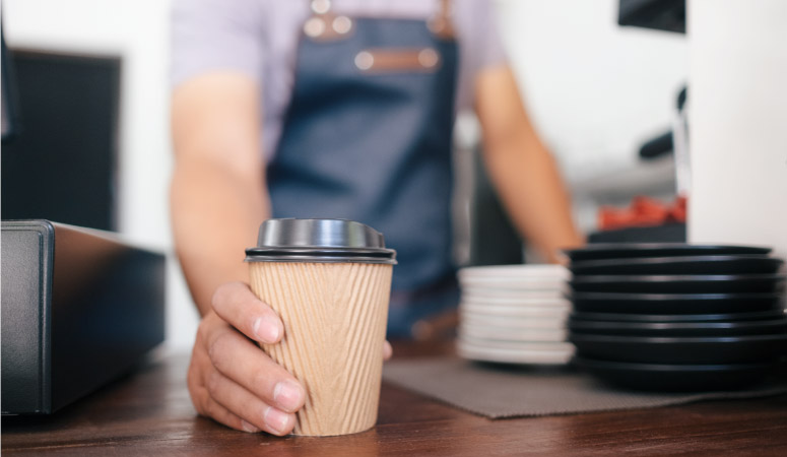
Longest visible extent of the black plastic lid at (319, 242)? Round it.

I'd say 8 cm.

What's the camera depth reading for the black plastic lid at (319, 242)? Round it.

Its depth is about 49 cm.

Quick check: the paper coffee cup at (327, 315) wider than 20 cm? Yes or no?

No

